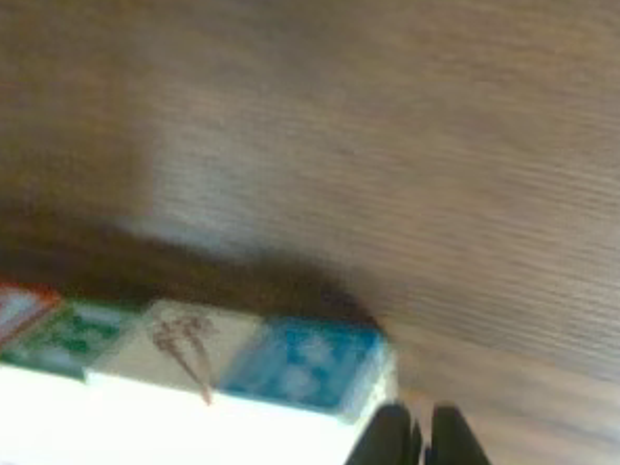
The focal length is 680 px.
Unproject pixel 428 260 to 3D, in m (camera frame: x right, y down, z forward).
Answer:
(0.026, 0.006, 0.146)

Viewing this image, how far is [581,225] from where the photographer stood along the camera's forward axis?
0.422 feet

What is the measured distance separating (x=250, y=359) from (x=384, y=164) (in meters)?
0.053

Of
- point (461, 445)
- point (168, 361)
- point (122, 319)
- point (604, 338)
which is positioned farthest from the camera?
point (122, 319)

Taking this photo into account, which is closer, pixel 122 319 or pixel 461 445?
pixel 461 445

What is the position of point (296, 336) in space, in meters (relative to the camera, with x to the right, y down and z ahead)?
(-0.002, 0.024, 0.163)

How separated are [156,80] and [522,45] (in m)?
0.080

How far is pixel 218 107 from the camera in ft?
0.493

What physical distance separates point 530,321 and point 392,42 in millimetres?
66

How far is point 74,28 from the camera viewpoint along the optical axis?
0.156 meters

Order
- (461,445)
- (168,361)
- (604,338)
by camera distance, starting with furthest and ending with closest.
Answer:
(168,361) → (604,338) → (461,445)

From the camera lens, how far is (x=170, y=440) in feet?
0.517

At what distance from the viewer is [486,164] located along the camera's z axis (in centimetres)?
13.1

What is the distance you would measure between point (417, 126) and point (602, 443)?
0.274 ft

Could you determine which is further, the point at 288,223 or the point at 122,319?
the point at 122,319

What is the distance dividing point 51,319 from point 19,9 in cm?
7.5

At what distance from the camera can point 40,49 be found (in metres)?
0.163

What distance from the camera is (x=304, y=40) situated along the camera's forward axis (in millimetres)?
136

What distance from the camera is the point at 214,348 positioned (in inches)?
6.34

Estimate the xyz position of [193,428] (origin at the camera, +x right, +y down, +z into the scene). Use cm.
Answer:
(-2.4, 4.2, 15.3)

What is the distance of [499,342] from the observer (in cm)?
14.8

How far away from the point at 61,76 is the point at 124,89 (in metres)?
0.016

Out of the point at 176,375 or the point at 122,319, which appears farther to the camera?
the point at 122,319
